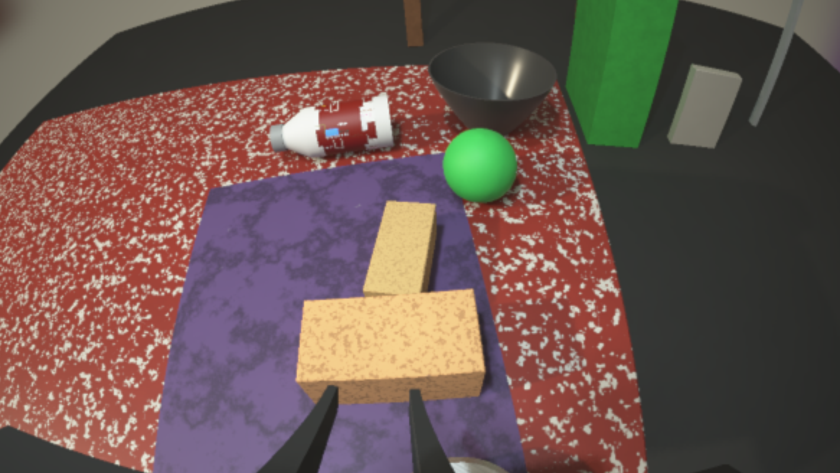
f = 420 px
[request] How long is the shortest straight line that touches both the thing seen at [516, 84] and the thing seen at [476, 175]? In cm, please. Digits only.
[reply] 2.5
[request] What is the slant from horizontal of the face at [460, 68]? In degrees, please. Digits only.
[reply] 62
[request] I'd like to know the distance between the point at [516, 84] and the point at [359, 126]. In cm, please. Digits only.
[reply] 19.2
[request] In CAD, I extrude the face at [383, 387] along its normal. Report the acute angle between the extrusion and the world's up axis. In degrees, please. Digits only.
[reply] 90
